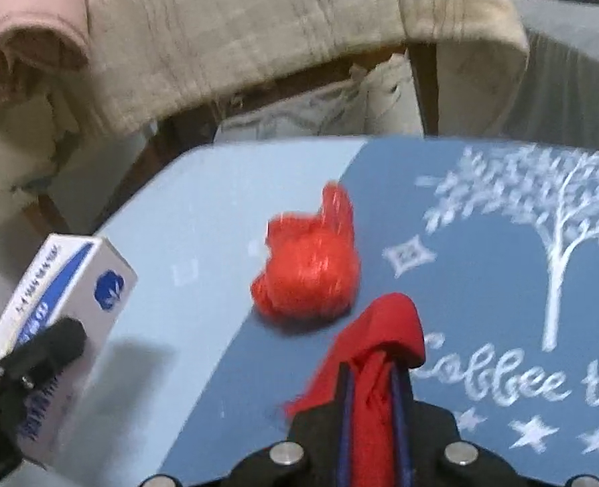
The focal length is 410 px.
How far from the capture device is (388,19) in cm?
53.8

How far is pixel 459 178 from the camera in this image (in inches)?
11.24

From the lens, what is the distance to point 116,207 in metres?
1.543

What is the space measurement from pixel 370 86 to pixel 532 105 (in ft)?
3.307

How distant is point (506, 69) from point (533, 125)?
0.622 m

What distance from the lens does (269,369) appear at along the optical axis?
0.701 ft

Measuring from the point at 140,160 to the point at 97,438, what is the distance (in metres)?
1.776

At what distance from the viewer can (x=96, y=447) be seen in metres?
0.208

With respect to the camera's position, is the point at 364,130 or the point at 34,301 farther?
the point at 364,130

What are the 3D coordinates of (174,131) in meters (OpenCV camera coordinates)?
(-0.687, -0.600, 2.098)

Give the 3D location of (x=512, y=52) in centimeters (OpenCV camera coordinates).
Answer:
(27.8, -27.0, 46.5)

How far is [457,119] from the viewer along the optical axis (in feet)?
2.022

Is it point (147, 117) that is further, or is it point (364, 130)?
point (364, 130)

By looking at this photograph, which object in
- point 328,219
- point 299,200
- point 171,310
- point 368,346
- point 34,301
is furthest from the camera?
point 299,200

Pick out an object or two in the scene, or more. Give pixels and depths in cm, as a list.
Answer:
- table (504, 305): 19.2 cm
- red glove (381, 479): 8.2 cm

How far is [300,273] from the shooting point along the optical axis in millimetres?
213

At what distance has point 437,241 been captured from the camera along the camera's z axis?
9.65 inches

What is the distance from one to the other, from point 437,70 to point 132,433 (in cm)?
63.5
